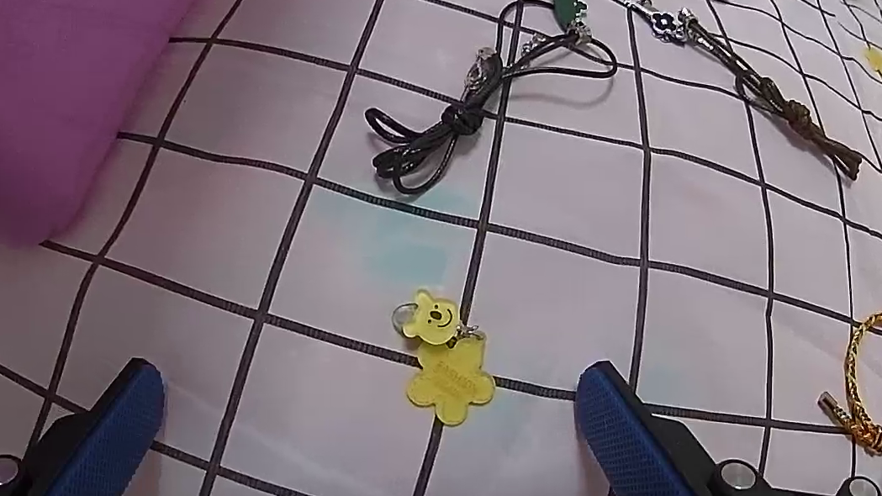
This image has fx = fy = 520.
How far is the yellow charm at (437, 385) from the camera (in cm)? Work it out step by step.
Real size ~ 1.9 cm
Edges: (407, 392), (487, 375)
Size in pixels = sqrt((487 - 407)**2 + (392 - 375)**2) = 82 px
Distance = focal length * real size / size in pixels = 520 * 1.9 / 82 = 12.0 cm
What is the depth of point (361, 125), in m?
0.142
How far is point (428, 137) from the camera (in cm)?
13.7
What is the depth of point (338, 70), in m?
0.150
